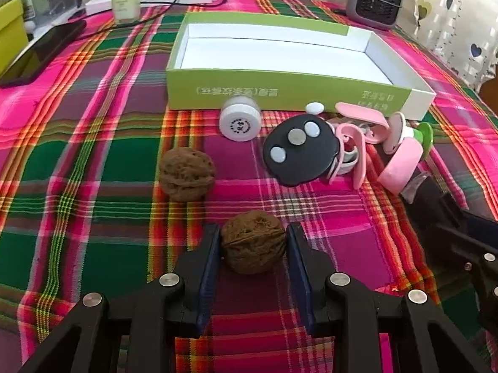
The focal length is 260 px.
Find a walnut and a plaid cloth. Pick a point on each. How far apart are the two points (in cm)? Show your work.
Walnut: at (254, 237), depth: about 10.4 cm
Plaid cloth: at (47, 207), depth: about 12.3 cm
Difference in the image plane: about 12.8 cm
Depth difference = 12.3 - 10.4 = 1.9 cm
Straight-line distance = sqrt(difference in the image plane^2 + depth difference^2) = sqrt(12.8^2 + 1.9^2) = 12.9 cm
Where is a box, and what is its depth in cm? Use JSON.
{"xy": [289, 63], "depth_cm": 25.9}
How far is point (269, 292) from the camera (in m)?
0.112
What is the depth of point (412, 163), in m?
0.151
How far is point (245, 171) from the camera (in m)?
0.159
